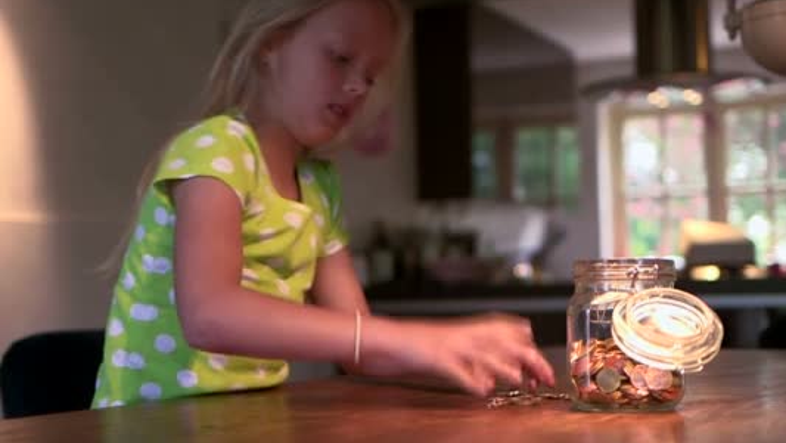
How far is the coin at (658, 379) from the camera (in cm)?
79.2
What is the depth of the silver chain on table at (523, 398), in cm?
91.2
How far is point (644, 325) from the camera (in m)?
0.81
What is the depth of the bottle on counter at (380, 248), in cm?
350.6
